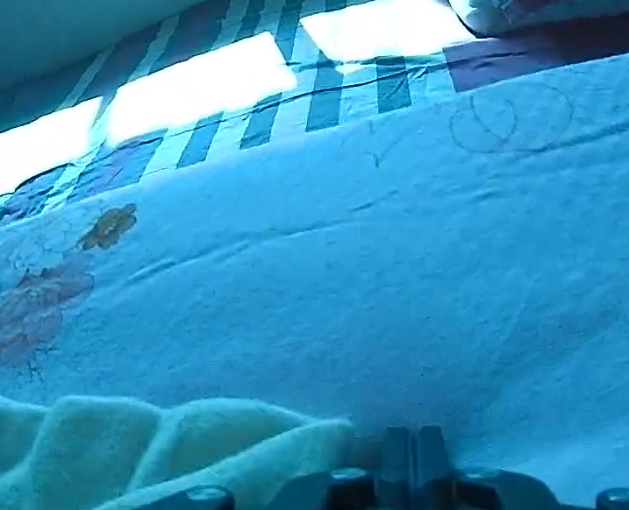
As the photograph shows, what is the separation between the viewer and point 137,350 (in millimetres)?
219

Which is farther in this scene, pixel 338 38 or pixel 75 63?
pixel 75 63

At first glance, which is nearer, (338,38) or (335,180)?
(335,180)

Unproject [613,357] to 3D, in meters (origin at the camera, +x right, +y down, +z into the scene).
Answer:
(0.075, 0.026, 0.151)

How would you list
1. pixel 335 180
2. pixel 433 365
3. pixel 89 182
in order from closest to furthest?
pixel 433 365 < pixel 335 180 < pixel 89 182

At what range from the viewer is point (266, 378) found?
0.616ft

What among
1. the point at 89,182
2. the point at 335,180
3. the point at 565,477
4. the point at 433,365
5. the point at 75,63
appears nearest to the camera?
the point at 565,477

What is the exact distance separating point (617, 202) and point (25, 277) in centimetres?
24.9

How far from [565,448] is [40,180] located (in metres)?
1.150

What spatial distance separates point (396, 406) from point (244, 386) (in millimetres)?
47

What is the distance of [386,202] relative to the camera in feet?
0.762

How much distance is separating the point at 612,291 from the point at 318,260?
9.7 cm

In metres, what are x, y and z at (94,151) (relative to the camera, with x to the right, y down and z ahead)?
(-0.403, -0.190, 1.138)

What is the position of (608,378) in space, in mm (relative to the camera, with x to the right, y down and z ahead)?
(72, 30, 148)

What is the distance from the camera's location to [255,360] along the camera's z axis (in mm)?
195

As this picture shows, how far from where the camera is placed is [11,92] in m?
1.753

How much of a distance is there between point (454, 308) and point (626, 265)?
0.051 metres

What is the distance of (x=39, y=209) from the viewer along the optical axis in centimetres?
103.2

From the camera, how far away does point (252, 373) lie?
7.53 inches

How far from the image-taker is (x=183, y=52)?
1.459 metres

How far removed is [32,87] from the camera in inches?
67.77

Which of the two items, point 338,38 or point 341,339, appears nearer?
point 341,339

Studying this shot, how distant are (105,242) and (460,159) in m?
0.154
